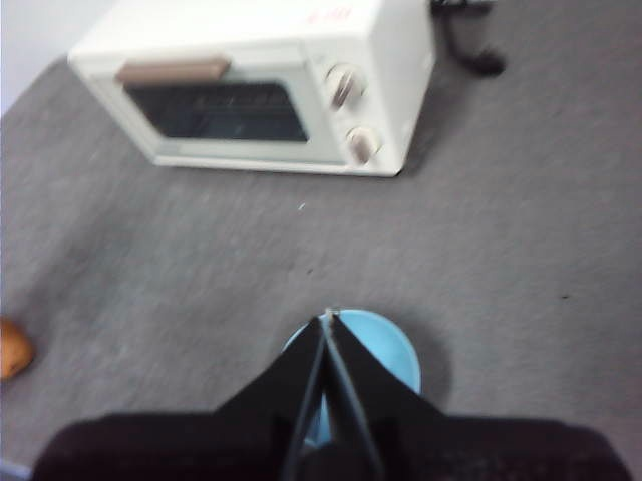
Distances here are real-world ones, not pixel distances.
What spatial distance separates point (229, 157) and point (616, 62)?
48.9 cm

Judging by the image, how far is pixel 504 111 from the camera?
0.551 meters

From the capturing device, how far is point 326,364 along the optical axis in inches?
4.45

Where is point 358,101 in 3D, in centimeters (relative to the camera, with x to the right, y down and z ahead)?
(2.8, -13.1, 43.0)

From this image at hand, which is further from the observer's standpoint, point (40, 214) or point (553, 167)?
point (40, 214)

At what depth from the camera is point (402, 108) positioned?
48.0cm

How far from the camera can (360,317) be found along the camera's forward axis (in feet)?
1.355

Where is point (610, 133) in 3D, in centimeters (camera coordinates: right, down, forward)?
(30.4, -11.4, 49.1)

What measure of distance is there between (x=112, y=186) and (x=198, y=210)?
6.90 inches

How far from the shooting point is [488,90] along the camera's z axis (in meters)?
0.579

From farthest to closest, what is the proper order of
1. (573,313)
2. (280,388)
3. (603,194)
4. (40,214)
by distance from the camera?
(40,214) → (603,194) → (573,313) → (280,388)

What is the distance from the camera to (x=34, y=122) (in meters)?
0.866

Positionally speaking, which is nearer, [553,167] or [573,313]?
[573,313]

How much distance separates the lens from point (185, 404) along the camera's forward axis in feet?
1.470

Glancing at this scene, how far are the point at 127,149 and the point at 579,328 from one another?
2.207ft

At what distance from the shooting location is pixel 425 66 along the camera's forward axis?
1.803 ft

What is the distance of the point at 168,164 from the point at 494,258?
1.486 feet

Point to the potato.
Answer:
[12, 347]
